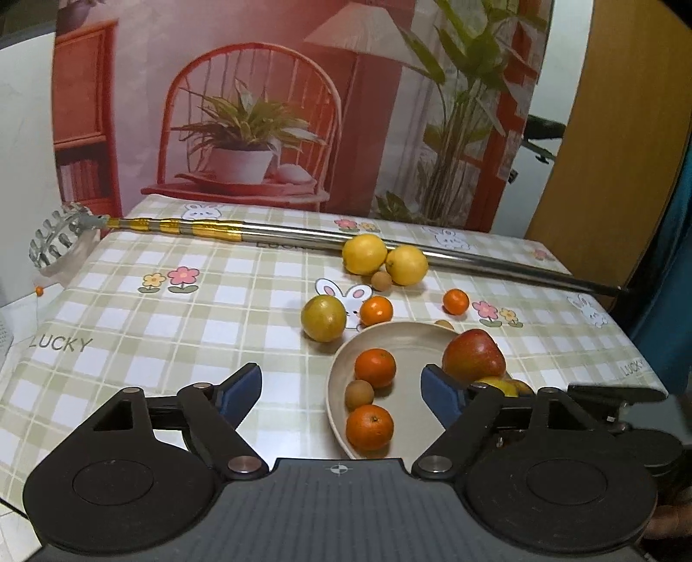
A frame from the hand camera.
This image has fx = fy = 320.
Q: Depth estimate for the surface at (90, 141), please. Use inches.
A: Approx. 21.0 in.
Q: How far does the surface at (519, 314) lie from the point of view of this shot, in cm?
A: Approx. 43.7 cm.
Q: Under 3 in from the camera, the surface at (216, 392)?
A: No.
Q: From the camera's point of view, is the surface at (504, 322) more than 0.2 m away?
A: Yes.
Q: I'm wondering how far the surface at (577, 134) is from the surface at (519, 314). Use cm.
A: Approx. 51.5 cm.
